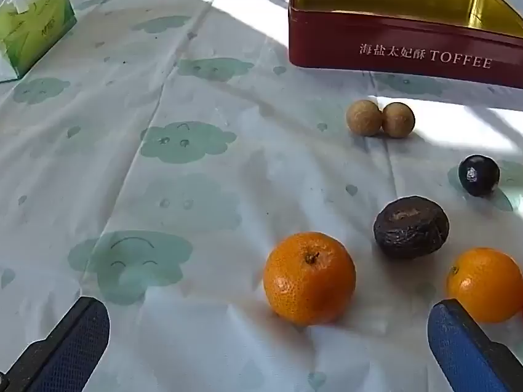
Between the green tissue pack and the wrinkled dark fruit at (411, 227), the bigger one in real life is the green tissue pack.
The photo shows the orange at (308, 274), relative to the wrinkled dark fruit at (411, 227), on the left.
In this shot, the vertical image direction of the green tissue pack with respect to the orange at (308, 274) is up.
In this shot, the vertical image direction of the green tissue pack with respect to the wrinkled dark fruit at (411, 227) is up.
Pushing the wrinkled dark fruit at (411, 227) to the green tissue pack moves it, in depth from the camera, farther
